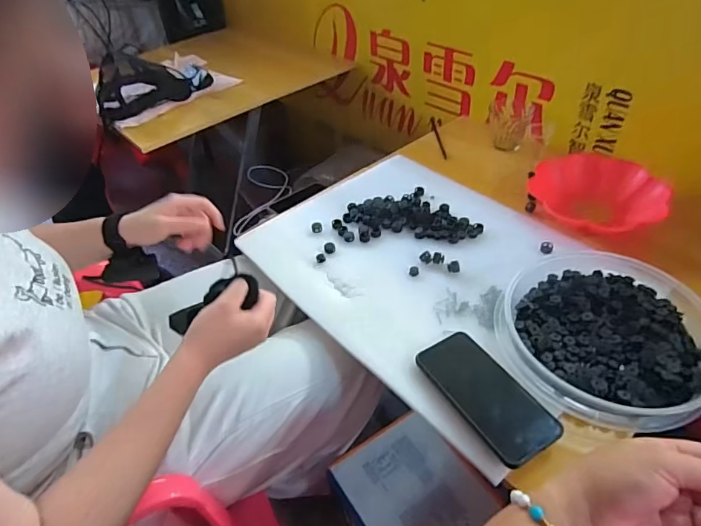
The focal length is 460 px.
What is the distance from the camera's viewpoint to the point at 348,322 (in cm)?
61.7

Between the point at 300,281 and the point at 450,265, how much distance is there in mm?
220

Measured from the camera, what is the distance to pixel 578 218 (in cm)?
69.9

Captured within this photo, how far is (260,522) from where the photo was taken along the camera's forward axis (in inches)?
26.66

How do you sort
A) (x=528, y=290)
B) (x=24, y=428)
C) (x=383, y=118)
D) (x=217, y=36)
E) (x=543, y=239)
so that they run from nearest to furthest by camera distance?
(x=24, y=428) < (x=528, y=290) < (x=543, y=239) < (x=383, y=118) < (x=217, y=36)

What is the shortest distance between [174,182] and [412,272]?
1604 millimetres

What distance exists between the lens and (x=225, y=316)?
0.49 m

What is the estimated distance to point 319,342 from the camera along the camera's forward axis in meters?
0.62

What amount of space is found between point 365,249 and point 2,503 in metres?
0.51

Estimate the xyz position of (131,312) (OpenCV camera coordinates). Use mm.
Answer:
(-328, 74, 695)

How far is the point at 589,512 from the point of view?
0.966 ft

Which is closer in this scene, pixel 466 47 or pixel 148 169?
pixel 466 47

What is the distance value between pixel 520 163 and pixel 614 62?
32.7cm

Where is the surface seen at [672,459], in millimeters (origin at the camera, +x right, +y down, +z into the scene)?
(201, 123, 290)

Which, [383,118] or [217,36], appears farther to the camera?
[217,36]

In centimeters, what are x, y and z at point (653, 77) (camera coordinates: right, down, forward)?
(59.8, -36.5, 91.4)

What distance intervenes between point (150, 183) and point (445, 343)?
1.69 meters

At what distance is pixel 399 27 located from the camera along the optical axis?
105.5cm

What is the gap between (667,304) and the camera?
0.56 metres

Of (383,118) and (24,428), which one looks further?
(383,118)

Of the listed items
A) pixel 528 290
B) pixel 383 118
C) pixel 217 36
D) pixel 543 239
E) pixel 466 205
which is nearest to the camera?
pixel 528 290

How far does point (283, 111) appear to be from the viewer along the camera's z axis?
171.6cm

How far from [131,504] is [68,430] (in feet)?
0.39
